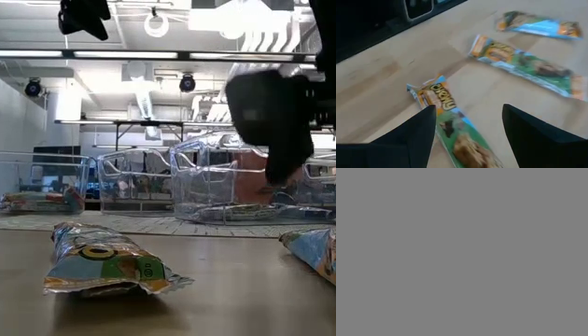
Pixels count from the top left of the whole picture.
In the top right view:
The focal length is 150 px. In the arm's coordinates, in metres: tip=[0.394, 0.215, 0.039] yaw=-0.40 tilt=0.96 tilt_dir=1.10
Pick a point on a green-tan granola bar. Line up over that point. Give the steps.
Green-tan granola bar: pixel (452, 127)
Spot straight below the gripper: (464, 122)
Gap right in the image ≈ -0.010 m
Gap up in the image ≈ -0.004 m
Image right, in the arm's axes = (cos(yaw), sin(yaw)) = (cos(-0.40), sin(-0.40)) = (0.921, -0.389)
Image up, in the arm's axes = (-sin(yaw), cos(yaw)) = (0.389, 0.921)
Move = gap right × image right + gap up × image up = -0.010 × (0.921, -0.389) + (-0.004) × (0.389, 0.921) = (-0.011, 0.000) m
Goal = tip + move = (0.394, 0.215) + (-0.011, 0.000) = (0.383, 0.215) m
Length of the move = √((-0.011)² + 0.000²) = 0.011 m
Lined up to begin with (within 0.02 m)? 0.011 < 0.02, so yes
